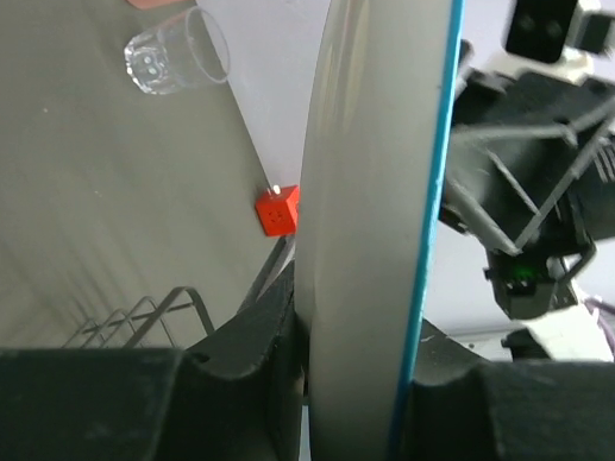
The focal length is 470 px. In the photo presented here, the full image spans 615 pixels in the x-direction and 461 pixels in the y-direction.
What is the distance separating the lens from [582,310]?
15.97 inches

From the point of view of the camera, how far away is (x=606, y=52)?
10.22 inches

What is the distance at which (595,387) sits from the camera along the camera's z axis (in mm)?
31

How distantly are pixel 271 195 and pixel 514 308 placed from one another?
0.468 m

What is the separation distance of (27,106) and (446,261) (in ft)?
2.249

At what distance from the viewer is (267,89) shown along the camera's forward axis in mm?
736

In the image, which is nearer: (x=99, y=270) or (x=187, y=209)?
(x=99, y=270)

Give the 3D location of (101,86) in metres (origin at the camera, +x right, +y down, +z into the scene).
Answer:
(-0.210, -0.148, 0.476)

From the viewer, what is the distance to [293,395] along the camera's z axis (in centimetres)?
8.8

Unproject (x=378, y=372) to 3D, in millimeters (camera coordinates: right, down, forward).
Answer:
(10, 19, 63)

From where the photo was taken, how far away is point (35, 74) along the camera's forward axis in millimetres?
405

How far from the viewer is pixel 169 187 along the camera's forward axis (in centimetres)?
55.2

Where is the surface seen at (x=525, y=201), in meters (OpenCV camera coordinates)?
(0.106, -0.014, 0.221)

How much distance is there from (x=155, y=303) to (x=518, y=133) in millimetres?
411

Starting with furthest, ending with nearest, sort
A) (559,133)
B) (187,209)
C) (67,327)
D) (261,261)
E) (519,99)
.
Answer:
(261,261) > (187,209) > (67,327) > (519,99) > (559,133)

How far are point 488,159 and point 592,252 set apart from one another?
0.632ft

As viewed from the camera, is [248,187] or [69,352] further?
[248,187]

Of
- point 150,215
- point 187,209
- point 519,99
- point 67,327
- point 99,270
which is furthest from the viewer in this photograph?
point 187,209

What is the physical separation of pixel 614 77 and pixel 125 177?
648 millimetres

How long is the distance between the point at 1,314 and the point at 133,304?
0.133 metres

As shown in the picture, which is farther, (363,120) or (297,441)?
(297,441)

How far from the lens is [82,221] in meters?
0.430

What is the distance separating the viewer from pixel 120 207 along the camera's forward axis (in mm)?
476
